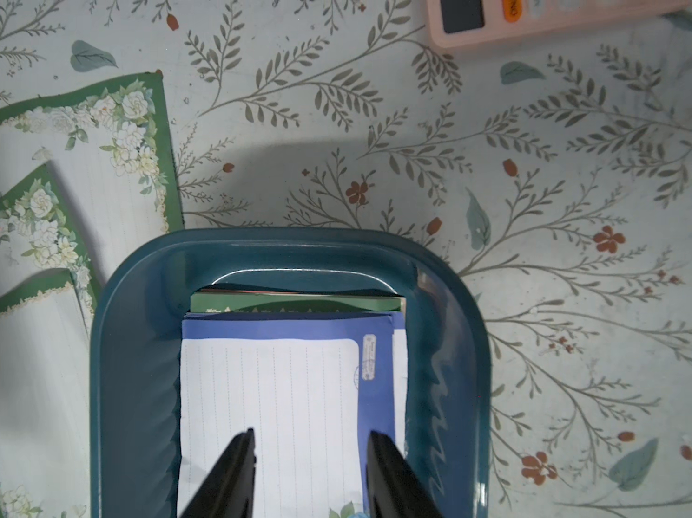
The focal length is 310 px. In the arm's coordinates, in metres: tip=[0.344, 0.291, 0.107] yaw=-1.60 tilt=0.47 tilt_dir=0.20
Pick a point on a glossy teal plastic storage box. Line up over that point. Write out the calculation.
Glossy teal plastic storage box: pixel (134, 386)
Where the gripper would land: (332, 370)
Error right in the image: about -0.093 m
Error up in the image: about -0.002 m
Image right, in the arm's axes = (cos(yaw), sin(yaw)) = (cos(-1.60), sin(-1.60)) = (-0.029, -1.000)
Image up, in the arm's axes = (-sin(yaw), cos(yaw)) = (1.000, -0.029)
Move = error right * image right + error up * image up = -0.093 * (-0.029, -1.000) + (-0.002) * (1.000, -0.029) = (0.001, 0.093) m
New position = tip + move = (0.344, 0.291) + (0.001, 0.093) = (0.345, 0.384) m
Distance to move = sqrt(0.001^2 + 0.093^2) = 0.093 m
Lined up already (within 0.02 m)? 0.093 >= 0.02, so no
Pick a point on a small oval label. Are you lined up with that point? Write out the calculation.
Small oval label: pixel (368, 356)
Where the gripper would land: (332, 370)
Error right in the image: about 0.020 m
Error up in the image: about 0.008 m
Image right, in the arm's axes = (cos(yaw), sin(yaw)) = (cos(-1.60), sin(-1.60)) = (-0.029, -1.000)
Image up, in the arm's axes = (-sin(yaw), cos(yaw)) = (1.000, -0.029)
Move = error right * image right + error up * image up = 0.020 * (-0.029, -1.000) + 0.008 * (1.000, -0.029) = (0.007, -0.020) m
New position = tip + move = (0.344, 0.291) + (0.007, -0.020) = (0.351, 0.271) m
Distance to move = sqrt(0.007^2 + (-0.020)^2) = 0.021 m
Lined up (within 0.02 m)? 0.021 >= 0.02, so no
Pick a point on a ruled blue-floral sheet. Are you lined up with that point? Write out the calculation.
Ruled blue-floral sheet: pixel (268, 409)
Where the gripper would land: (332, 370)
Error right in the image: about -0.036 m
Error up in the image: about -0.023 m
Image right, in the arm's axes = (cos(yaw), sin(yaw)) = (cos(-1.60), sin(-1.60)) = (-0.029, -1.000)
Image up, in the arm's axes = (-sin(yaw), cos(yaw)) = (1.000, -0.029)
Move = error right * image right + error up * image up = -0.036 * (-0.029, -1.000) + (-0.023) * (1.000, -0.029) = (-0.022, 0.037) m
New position = tip + move = (0.344, 0.291) + (-0.022, 0.037) = (0.322, 0.328) m
Distance to move = sqrt((-0.022)^2 + 0.037^2) = 0.043 m
Lined up (within 0.02 m)? 0.043 >= 0.02, so no
